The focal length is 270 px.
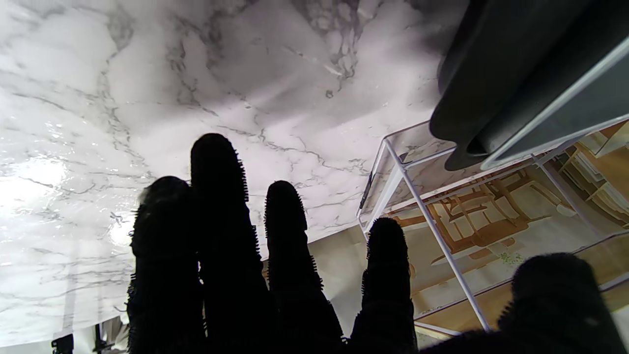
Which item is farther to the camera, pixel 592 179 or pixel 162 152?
pixel 592 179

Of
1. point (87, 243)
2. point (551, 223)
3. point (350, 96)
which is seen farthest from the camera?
point (551, 223)

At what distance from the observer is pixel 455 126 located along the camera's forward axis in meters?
0.131

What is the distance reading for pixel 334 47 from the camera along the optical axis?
0.449 feet

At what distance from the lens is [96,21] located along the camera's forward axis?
0.303 feet

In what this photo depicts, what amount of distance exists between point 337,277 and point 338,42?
2.368 feet

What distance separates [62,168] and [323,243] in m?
0.710

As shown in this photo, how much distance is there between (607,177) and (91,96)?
1.285 metres

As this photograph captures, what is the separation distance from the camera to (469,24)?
0.148 meters

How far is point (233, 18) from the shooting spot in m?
0.108

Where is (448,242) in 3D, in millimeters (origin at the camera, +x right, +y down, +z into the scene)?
(433, 195, 826)

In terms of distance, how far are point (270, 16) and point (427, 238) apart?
0.854m

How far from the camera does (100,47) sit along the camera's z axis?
0.328ft

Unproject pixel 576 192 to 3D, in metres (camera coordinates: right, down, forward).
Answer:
(0.882, 0.045, 0.871)

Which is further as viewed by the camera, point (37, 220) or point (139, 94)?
point (37, 220)

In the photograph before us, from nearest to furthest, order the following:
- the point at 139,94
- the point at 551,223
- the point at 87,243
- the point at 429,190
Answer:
the point at 139,94 < the point at 87,243 < the point at 429,190 < the point at 551,223

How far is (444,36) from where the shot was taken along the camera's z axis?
156mm

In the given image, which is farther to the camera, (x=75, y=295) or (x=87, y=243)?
(x=75, y=295)

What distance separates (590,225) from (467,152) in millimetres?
996

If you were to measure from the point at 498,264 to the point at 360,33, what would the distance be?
864 mm

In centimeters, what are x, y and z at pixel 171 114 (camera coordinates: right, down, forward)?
(-7.1, -3.4, 13.9)

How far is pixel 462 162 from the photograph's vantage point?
0.174 metres

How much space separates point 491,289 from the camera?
0.359 m
